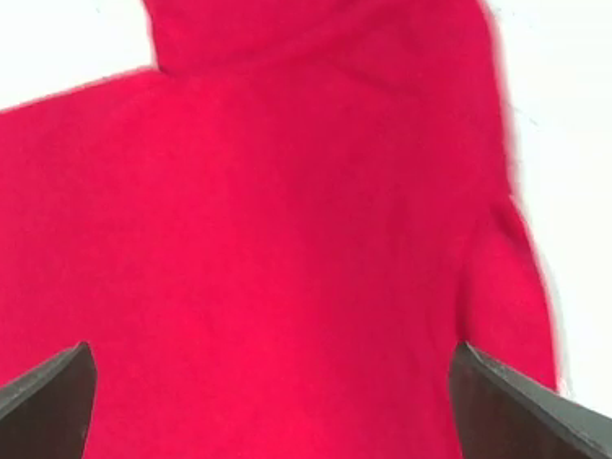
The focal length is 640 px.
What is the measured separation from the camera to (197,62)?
0.435 metres

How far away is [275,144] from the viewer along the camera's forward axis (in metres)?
0.414

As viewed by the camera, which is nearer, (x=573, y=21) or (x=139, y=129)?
(x=573, y=21)

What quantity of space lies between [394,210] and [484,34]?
0.114 meters

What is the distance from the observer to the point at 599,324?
356mm

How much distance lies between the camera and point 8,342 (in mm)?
457

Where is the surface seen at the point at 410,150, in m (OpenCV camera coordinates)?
(0.063, -0.047, 0.390)

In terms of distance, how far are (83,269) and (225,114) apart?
5.84 inches

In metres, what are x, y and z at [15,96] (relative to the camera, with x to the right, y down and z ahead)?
(-0.219, -0.100, 0.477)

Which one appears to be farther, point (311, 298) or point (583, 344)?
point (311, 298)

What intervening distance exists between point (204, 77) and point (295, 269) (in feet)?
0.475

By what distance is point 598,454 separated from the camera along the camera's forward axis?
8.4 cm

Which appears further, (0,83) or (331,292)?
(0,83)

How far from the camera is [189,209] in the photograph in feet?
1.400

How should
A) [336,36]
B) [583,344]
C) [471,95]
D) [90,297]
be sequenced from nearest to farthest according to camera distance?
[583,344] → [471,95] → [336,36] → [90,297]

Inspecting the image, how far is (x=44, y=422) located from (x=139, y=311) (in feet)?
1.059

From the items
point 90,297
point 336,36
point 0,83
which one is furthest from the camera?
point 0,83

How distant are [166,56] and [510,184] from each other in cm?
24.3

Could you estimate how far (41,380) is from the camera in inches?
4.61

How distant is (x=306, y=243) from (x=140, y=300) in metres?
0.123

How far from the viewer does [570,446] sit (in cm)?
8.9

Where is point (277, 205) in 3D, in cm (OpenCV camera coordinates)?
(-1.9, -1.5, 41.0)

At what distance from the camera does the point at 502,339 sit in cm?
36.5
